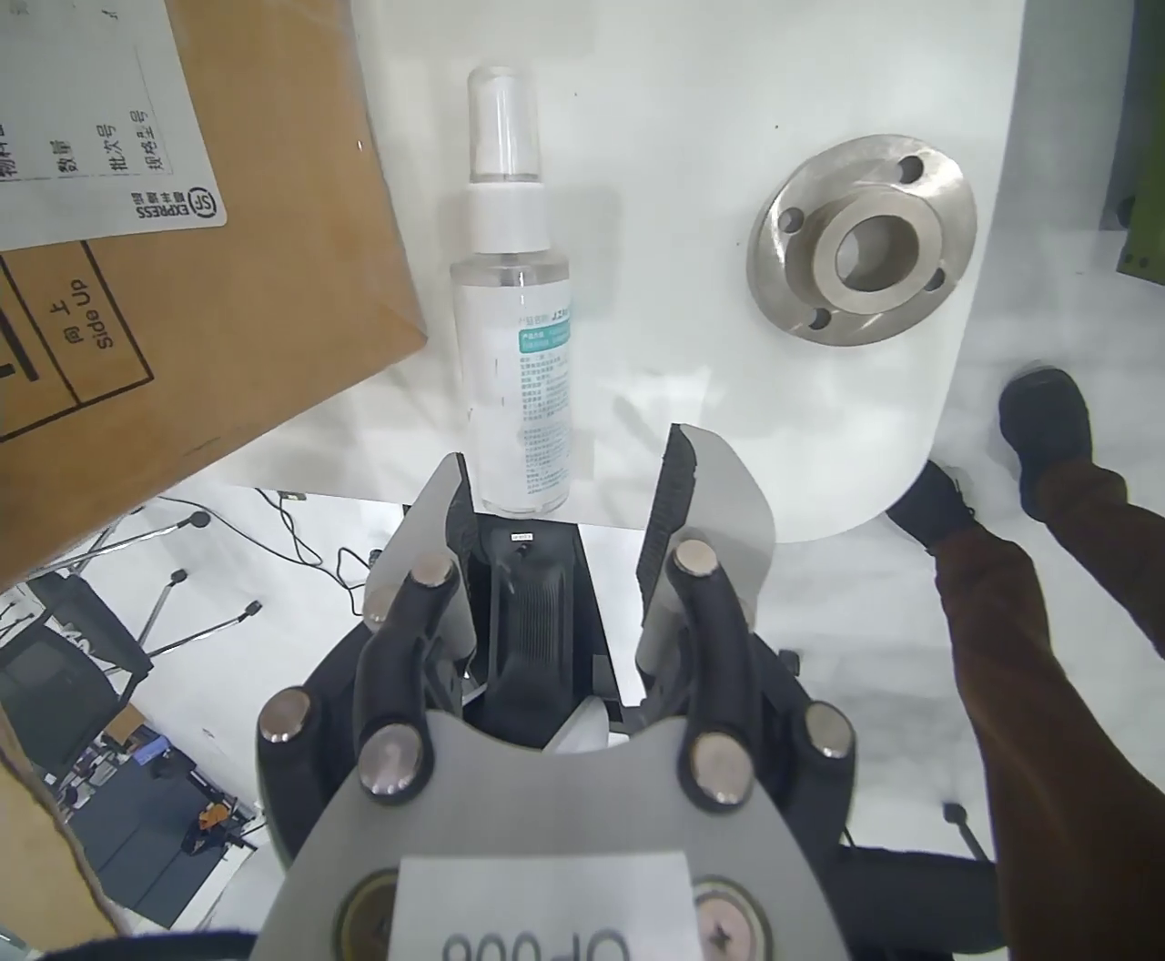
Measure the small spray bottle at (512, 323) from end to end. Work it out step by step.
Real size: about 14.0 cm
Edge pixels: (495, 66), (526, 515)
Apparent size = sqrt((526 - 495)^2 + (515 - 66)^2) = 450 px
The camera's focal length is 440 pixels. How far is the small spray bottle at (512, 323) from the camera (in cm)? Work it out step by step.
Distance from the camera = focal length * real size / apparent size = 440 * 14.0 / 450 = 13.7 cm
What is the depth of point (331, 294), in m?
0.140
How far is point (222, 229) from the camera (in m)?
0.106
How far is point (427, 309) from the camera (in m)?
0.183
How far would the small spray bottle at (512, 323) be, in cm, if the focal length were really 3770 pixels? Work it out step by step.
Distance from the camera = focal length * real size / apparent size = 3770 * 14.0 / 450 = 117.3 cm
